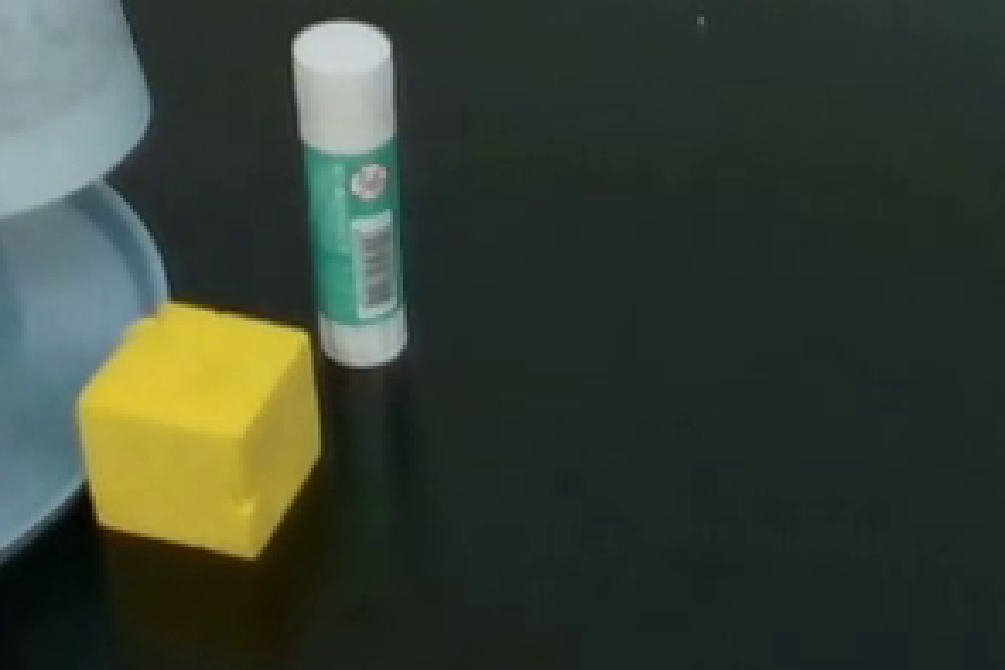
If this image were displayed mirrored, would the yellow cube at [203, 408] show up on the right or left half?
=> right
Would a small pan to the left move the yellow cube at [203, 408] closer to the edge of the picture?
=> no
